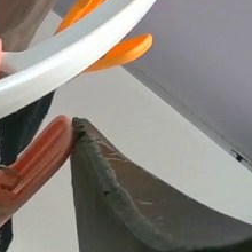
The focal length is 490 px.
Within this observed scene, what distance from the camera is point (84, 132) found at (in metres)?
0.130

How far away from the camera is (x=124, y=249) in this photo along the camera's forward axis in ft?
0.246

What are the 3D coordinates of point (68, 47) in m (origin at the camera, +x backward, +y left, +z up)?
(-0.119, 0.014, 0.019)

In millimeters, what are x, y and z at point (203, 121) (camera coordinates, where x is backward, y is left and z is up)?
(-798, -112, 8)

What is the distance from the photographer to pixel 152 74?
796 millimetres

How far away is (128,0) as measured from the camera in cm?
13.3

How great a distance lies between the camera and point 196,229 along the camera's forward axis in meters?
0.073

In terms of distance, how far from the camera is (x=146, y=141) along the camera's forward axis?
2.352 feet

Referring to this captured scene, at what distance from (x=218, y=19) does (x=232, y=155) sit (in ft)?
0.682

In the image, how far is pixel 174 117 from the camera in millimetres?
764

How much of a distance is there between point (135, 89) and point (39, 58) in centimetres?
64.3

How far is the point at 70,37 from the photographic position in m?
0.122

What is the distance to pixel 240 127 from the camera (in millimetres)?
818

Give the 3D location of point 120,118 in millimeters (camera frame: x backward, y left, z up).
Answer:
(-715, 11, 11)
